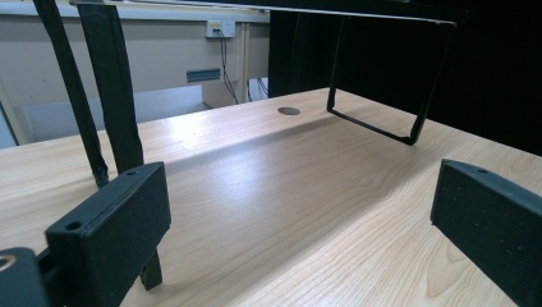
When the point at column 272, row 197 and the point at column 178, row 101 are compared by camera distance, the farther is the point at column 178, row 101.
In this image, the depth of the point at column 177, row 292 is roughly 27.1cm.
The point at column 312, row 17 lies at roughly 158.4cm from the camera.
